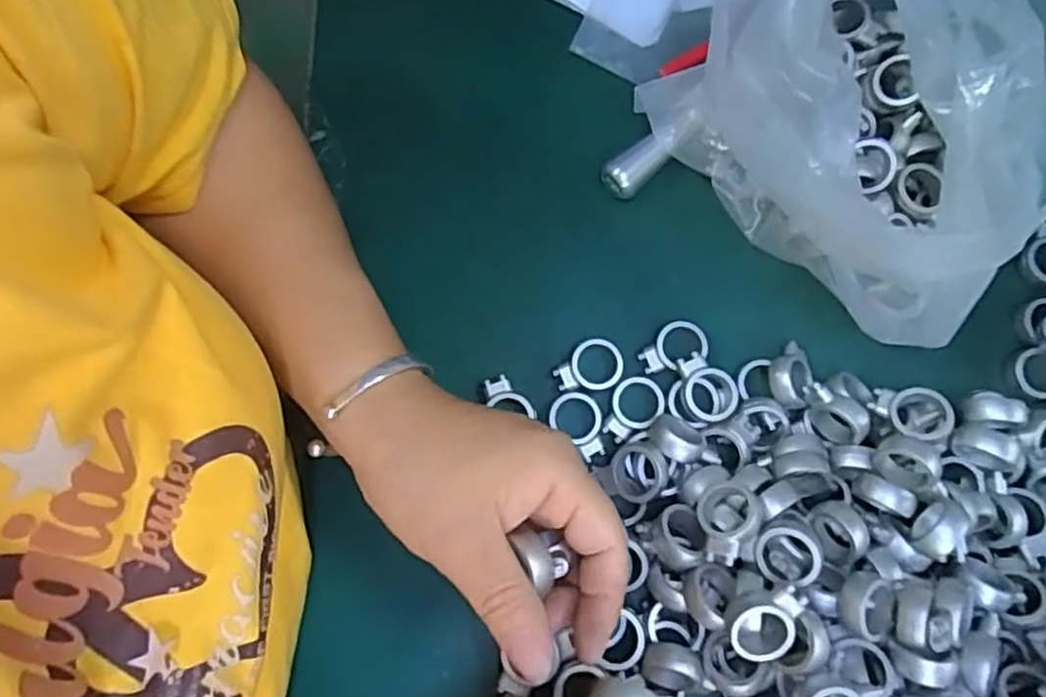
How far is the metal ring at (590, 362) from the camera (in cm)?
34.4
